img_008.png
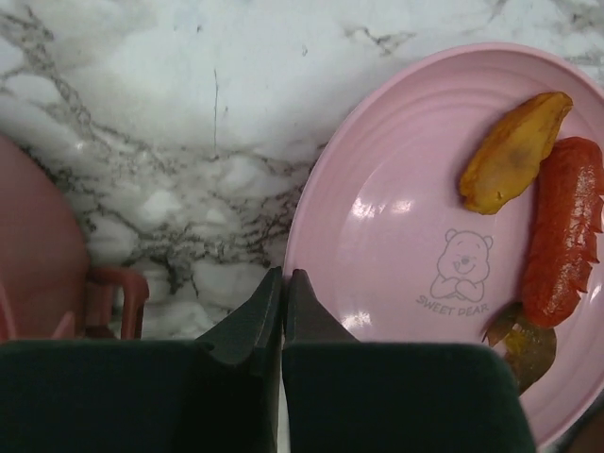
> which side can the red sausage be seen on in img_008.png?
Right
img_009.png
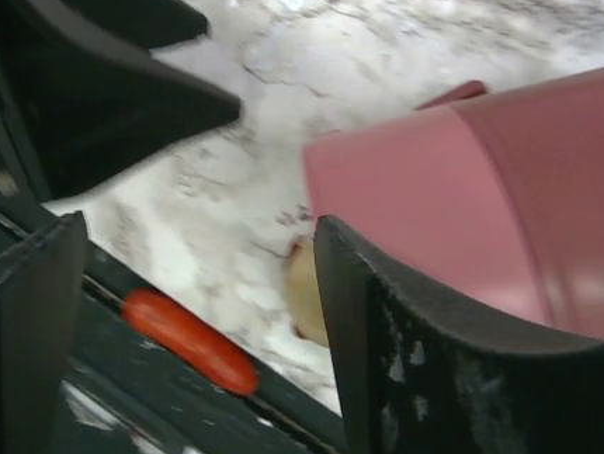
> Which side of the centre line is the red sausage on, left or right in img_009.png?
Left
